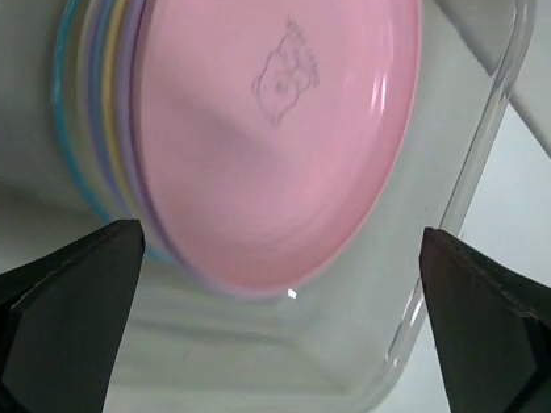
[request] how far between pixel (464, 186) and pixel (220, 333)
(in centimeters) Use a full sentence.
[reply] Going straight from pixel (464, 186) to pixel (220, 333) covers 19.0 cm.
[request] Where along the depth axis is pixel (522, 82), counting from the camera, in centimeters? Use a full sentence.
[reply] Looking through the camera, pixel (522, 82) is about 48.4 cm away.
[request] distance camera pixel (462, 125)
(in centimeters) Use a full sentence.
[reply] Pixel (462, 125) has a depth from the camera of 47.4 cm.
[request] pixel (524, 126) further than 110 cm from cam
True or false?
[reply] False.
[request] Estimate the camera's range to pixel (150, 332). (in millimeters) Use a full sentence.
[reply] Looking through the camera, pixel (150, 332) is about 319 mm away.
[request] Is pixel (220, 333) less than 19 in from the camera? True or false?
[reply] True.
